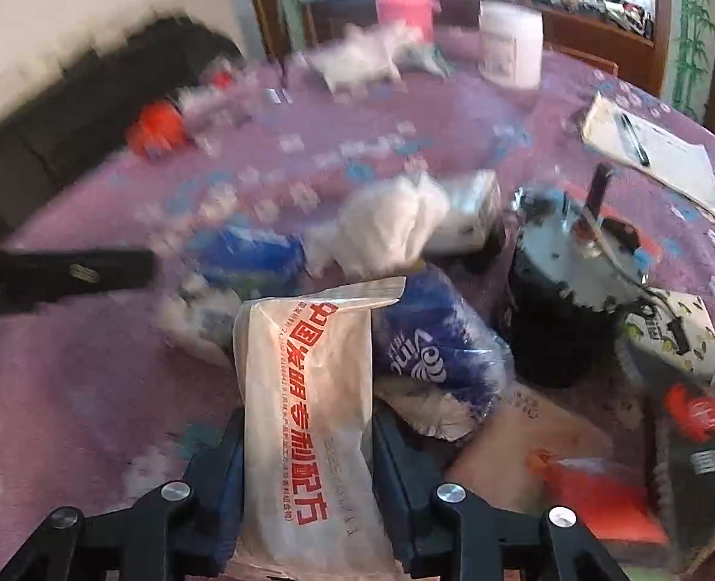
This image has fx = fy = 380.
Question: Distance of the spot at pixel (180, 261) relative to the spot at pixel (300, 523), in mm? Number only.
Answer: 189

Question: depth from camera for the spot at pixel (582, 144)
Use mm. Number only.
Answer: 307

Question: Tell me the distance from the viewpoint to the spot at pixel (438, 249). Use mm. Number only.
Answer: 191

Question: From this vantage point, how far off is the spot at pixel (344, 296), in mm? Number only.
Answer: 125

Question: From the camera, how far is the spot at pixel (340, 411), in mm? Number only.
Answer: 106

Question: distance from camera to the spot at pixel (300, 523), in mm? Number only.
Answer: 86

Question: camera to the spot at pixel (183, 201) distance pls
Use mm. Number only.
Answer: 276

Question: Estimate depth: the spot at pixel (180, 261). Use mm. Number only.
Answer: 226

